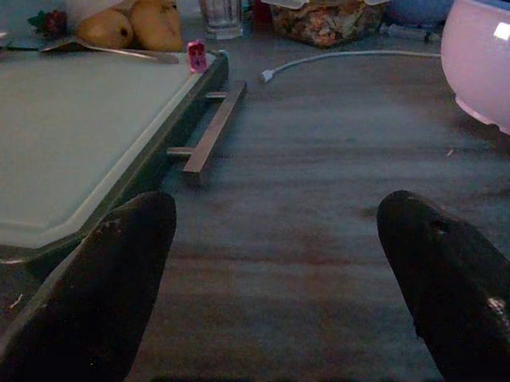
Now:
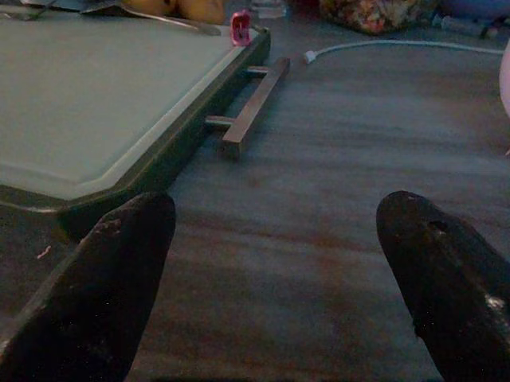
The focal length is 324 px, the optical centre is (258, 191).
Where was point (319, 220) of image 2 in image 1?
[281, 238]
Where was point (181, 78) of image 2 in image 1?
[141, 111]
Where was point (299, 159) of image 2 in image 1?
[260, 180]
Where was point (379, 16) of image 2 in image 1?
[330, 30]
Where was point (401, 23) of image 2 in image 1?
[350, 35]
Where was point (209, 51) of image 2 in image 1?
[168, 80]
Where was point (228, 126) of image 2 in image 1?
[188, 156]
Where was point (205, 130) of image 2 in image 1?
[168, 162]
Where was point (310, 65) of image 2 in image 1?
[267, 84]
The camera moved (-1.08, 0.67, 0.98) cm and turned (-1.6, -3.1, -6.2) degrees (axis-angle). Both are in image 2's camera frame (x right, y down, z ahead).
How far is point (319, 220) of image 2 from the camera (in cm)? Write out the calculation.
Match in image 1: (281, 238)
Lens distortion: small
With the camera's turn undone = (281, 238) rotated by (1.6, 3.1, 6.2) degrees = (294, 232)
Shift in x = 294 − 319 = -25 px
Pixels from centre = 294 − 258 = 36 px
Depth = (focal length × move right − pixels from centre × move ahead) ÷ shift = (324 × (-1.08) − 36 × 0.98) ÷ (-25) = (-349.92 − 35.28) ÷ (-25) = -385.2 ÷ (-25) = 15.4 cm
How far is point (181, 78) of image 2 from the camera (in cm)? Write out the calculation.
Match in image 1: (141, 111)
Lens distortion: small
With the camera's turn undone = (141, 111) rotated by (1.6, 3.1, 6.2) degrees = (169, 92)
Shift in y = 92 − 78 = 14 px
Pixels from centre = 92 − 191 = -99 px
Depth = (focal length × move down − pixels from centre × move ahead) ÷ shift = (324 × 0.67 − (-99) × 0.98) ÷ 14 = (217.08 − (-97.02)) ÷ 14 = 314.1 ÷ 14 = 22.4 cm
